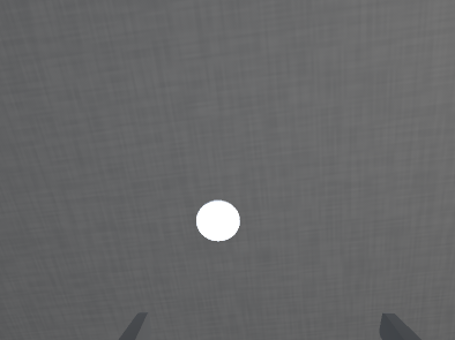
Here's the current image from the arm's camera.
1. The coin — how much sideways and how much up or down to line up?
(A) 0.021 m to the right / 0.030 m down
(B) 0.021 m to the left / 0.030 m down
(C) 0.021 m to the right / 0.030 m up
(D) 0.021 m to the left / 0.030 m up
D
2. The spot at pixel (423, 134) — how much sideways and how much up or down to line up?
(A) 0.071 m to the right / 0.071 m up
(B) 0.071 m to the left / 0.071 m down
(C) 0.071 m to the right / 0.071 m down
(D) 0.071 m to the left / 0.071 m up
A
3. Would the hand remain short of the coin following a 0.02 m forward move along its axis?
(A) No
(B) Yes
B
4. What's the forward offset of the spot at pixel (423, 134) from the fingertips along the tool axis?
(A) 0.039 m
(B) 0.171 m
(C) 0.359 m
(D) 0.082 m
A
